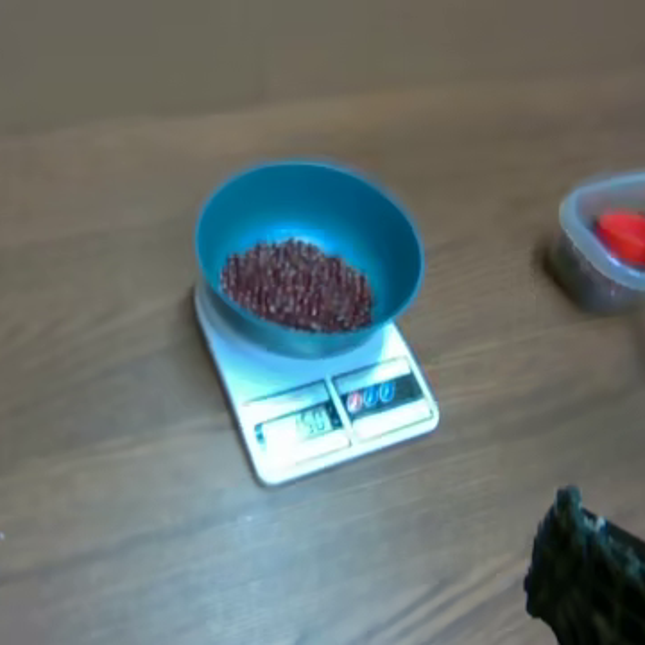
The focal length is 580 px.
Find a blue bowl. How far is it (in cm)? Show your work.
Pixel: (309, 199)
Edges: (229, 179), (378, 328)
Apparent span = sqrt((378 - 229)**2 + (328 - 179)**2) = 211 px
Actual span ~ 16.4 cm
Depth = focal length * actual span / apparent span = 580 * 16.4 / 211 = 45.1 cm
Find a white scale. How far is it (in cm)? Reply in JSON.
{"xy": [325, 411], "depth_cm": 44.1}
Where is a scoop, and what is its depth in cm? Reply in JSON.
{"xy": [635, 235], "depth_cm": 54.7}
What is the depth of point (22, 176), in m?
0.567
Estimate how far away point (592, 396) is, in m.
0.500
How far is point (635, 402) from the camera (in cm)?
50.3
